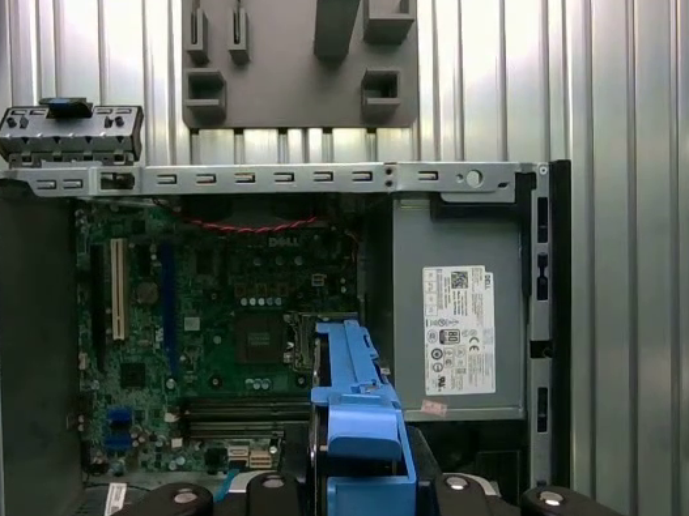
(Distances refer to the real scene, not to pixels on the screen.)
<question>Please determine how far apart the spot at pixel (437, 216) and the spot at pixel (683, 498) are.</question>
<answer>They're about 40.1 centimetres apart.</answer>
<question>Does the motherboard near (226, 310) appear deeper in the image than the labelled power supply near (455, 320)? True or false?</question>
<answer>True.</answer>
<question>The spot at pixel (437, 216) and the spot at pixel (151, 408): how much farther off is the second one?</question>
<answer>by 13.7 centimetres</answer>
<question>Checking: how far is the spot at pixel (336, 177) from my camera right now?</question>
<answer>About 29.1 centimetres from the camera.</answer>
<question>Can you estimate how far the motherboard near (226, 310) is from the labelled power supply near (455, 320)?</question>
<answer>Best guess: 21.4 centimetres.</answer>
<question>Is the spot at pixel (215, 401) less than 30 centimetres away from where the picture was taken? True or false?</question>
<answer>False.</answer>
